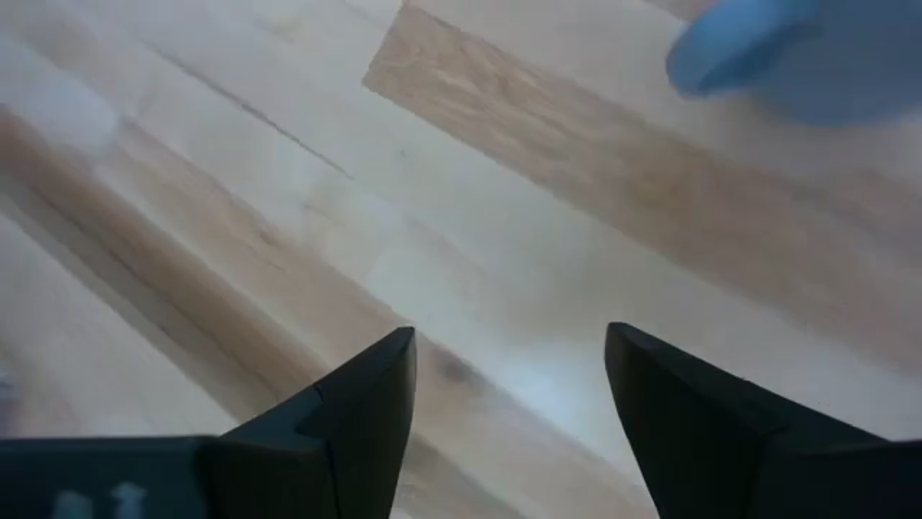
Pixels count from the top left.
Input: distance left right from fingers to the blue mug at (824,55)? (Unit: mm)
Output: 131 to the right
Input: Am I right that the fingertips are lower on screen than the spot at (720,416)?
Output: no
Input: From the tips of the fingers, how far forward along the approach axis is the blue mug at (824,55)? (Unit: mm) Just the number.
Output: 104
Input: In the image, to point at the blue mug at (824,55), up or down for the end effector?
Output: up
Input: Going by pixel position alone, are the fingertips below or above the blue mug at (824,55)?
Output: below
